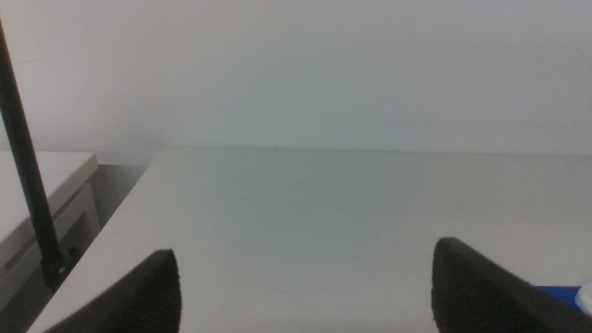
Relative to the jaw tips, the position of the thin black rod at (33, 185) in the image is higher.
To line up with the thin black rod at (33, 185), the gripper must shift left.
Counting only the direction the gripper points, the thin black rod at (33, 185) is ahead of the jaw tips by 30 centimeters.
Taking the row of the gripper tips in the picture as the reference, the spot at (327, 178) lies above it.
